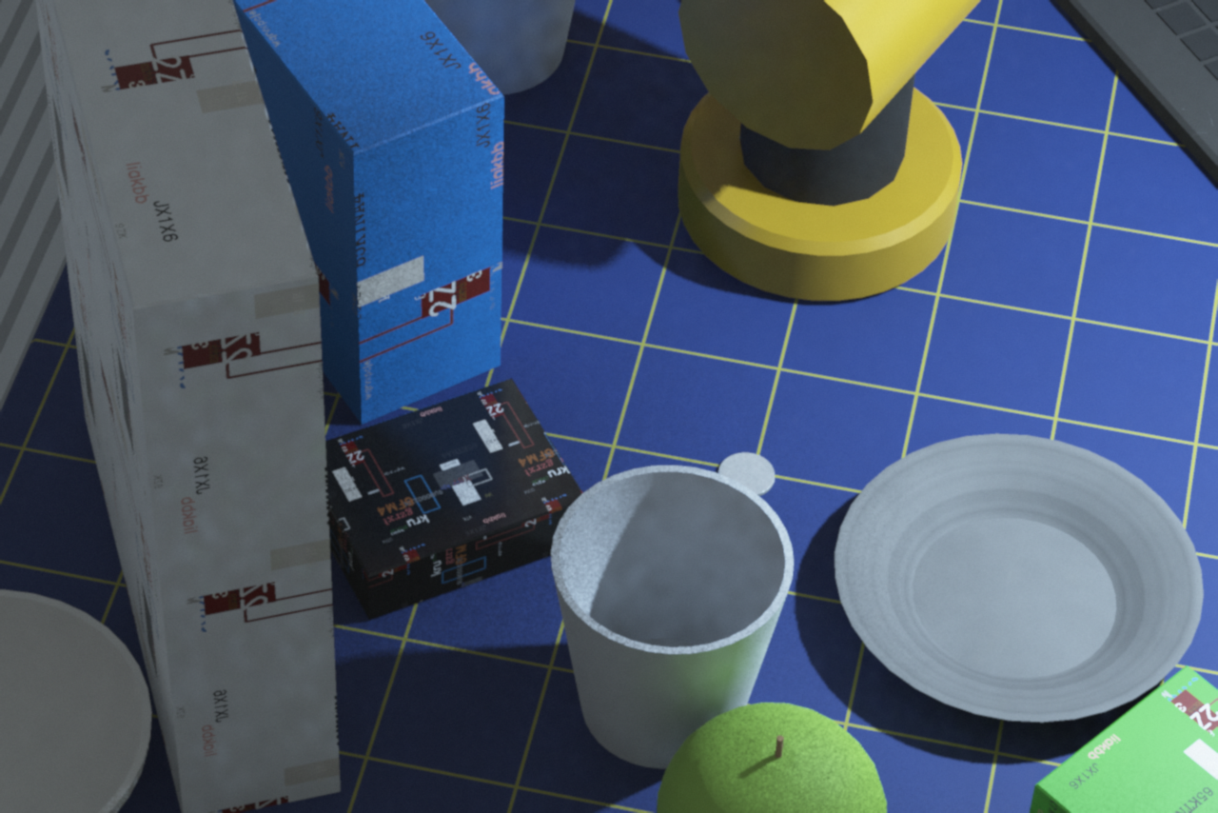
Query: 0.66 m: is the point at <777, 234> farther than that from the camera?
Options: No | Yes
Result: Yes
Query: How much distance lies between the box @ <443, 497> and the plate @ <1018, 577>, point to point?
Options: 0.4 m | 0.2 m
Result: 0.2 m
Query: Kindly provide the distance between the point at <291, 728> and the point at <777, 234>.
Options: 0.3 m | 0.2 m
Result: 0.3 m
